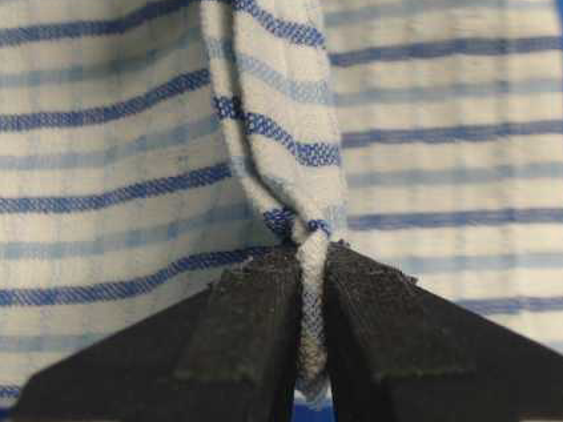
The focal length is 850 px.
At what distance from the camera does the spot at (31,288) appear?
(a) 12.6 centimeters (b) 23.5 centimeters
b
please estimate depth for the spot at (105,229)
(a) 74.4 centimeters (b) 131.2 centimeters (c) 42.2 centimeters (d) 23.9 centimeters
d
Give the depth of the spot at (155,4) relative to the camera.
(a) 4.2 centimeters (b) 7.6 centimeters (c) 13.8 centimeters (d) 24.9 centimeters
d
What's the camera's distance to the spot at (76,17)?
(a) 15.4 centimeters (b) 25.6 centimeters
b
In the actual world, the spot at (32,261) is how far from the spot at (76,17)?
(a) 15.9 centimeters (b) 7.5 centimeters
b
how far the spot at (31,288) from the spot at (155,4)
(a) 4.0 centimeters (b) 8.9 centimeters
b
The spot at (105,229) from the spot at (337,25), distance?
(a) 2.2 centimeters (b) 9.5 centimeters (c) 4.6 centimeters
b
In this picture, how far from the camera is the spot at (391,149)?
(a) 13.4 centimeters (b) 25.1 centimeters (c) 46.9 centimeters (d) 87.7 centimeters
b
